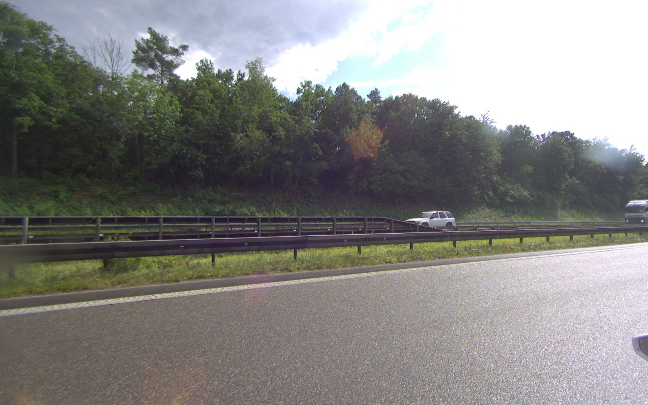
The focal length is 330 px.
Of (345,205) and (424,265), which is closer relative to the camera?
(424,265)

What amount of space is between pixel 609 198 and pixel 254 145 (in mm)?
82228

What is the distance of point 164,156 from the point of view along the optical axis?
3060 centimetres

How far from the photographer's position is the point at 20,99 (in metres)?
24.8

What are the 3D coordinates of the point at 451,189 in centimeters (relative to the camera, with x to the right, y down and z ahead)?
(1861, -217, 4966)

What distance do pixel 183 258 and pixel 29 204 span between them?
26484 millimetres

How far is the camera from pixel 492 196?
59.0 metres

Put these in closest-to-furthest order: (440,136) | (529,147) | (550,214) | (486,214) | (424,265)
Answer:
(424,265) → (440,136) → (486,214) → (550,214) → (529,147)

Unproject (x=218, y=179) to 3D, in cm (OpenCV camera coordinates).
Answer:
(-1194, -274, 3663)

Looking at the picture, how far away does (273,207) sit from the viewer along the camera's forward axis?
35088 mm

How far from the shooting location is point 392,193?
45.9 m

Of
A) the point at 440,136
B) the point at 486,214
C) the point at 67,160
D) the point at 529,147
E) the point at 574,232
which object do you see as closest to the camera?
the point at 574,232

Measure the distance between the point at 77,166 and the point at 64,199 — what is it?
26.2ft

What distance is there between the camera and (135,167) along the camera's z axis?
3126 cm

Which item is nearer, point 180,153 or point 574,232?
point 574,232

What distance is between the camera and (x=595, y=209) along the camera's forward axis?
237ft

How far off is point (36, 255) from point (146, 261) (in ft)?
6.46

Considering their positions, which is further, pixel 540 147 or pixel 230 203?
pixel 540 147

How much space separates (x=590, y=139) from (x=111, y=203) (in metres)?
97.9

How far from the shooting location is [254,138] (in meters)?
37.3

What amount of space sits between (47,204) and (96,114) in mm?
9458

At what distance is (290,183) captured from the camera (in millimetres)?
40408

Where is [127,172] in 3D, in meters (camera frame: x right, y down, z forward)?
(-20.16, -3.17, 33.73)
